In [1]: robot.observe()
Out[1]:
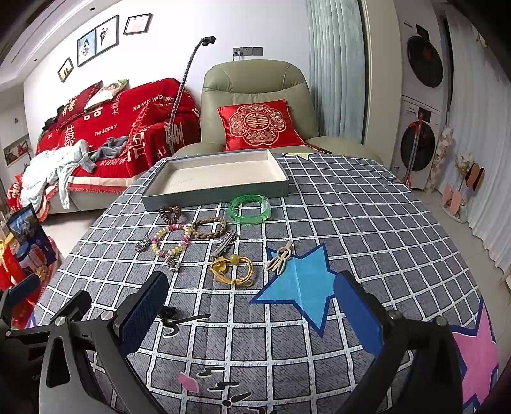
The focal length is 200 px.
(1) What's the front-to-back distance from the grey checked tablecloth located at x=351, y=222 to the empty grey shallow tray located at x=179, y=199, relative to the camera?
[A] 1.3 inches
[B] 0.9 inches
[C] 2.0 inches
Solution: C
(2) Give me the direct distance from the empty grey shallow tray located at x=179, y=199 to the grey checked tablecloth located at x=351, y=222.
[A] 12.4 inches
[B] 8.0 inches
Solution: A
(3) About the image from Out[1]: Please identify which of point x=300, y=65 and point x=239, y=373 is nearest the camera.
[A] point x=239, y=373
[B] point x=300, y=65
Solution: A
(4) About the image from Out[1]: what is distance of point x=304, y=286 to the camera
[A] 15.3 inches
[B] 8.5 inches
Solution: B
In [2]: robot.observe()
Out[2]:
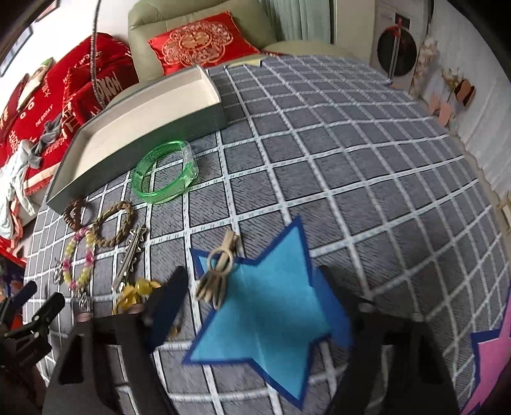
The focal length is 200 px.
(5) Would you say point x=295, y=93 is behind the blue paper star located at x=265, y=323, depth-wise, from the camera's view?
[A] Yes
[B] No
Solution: A
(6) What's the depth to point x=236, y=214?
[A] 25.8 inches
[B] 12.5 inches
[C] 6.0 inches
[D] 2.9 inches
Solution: C
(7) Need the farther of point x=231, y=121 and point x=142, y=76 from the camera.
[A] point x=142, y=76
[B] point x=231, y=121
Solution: A
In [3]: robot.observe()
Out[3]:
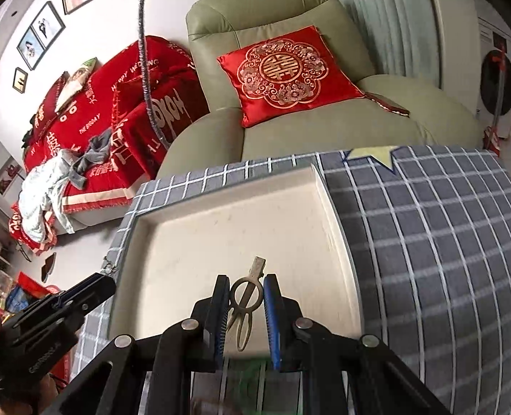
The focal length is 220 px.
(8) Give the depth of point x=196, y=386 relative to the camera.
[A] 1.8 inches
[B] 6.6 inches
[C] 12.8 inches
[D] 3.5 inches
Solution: B
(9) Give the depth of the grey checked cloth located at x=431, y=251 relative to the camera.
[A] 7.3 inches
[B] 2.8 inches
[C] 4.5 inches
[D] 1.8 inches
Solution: A
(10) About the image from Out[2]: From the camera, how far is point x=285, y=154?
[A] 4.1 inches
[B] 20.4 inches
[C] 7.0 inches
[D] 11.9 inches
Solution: C
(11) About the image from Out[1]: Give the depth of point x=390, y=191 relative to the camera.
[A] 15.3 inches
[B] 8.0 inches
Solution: A
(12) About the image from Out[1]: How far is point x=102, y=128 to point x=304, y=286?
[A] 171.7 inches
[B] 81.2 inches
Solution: B
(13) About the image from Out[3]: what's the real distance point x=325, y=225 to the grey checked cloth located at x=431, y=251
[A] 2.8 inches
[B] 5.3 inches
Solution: B
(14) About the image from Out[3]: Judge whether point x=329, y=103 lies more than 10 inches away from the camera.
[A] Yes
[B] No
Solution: A
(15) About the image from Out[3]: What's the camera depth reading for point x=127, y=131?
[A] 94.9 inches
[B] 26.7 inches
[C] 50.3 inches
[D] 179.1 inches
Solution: B
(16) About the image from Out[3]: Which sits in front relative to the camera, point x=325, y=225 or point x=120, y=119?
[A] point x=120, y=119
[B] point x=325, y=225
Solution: B
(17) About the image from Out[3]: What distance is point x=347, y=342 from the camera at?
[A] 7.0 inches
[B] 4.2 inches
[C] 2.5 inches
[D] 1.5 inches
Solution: C
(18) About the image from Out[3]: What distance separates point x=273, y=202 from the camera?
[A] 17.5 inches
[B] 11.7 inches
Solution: B
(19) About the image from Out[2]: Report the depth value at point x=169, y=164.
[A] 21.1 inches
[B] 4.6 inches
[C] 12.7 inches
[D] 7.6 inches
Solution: D
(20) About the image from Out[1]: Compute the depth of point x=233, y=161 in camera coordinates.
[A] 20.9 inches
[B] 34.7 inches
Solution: A
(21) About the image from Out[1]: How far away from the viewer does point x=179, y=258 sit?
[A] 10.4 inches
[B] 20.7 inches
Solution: A
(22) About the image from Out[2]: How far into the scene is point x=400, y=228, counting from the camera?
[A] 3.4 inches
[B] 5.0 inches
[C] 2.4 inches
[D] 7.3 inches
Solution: B
